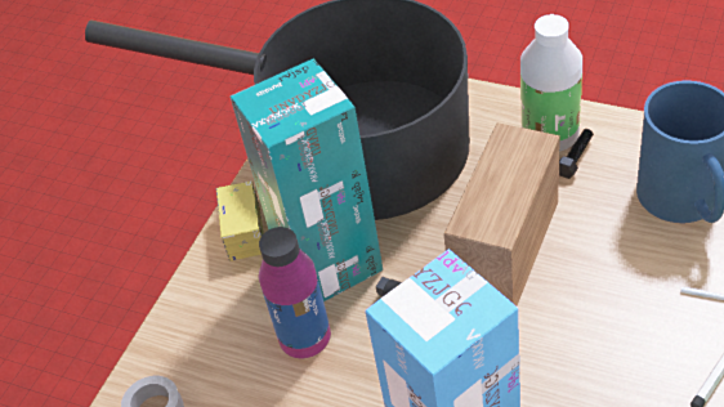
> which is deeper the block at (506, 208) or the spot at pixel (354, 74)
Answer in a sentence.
The spot at pixel (354, 74) is more distant.
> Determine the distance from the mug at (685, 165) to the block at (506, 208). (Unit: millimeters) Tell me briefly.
Approximately 166 millimetres.
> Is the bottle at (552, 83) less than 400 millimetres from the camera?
no
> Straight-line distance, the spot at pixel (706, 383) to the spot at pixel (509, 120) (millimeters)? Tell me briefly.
~351 millimetres
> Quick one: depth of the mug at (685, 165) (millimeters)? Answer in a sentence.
I'd say 915 millimetres.
